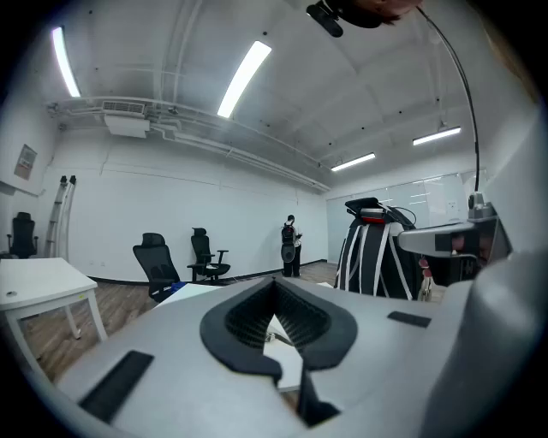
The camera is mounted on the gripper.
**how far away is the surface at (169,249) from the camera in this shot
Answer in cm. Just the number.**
196.4

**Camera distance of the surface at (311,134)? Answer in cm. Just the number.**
311.2

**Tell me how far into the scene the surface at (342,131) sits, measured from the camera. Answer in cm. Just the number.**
282.5

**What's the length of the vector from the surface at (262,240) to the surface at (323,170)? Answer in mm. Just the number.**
3320

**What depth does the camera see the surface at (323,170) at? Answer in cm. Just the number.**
435.0

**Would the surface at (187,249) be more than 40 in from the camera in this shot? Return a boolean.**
True

